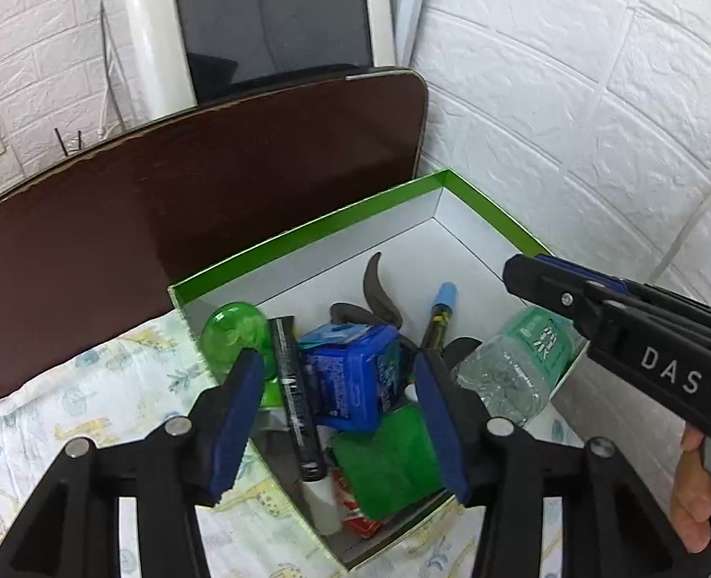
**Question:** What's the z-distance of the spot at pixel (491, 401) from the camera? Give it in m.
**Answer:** Around 0.198 metres.

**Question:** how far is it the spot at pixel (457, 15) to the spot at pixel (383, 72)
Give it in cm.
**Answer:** Close to 9.7 centimetres.

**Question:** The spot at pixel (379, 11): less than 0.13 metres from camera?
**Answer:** No

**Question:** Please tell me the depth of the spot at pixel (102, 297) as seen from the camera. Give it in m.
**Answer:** Its depth is about 0.208 metres.

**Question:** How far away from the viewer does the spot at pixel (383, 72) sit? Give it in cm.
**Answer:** 23.0 centimetres, roughly.

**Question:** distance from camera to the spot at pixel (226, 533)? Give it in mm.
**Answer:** That's 189 millimetres.

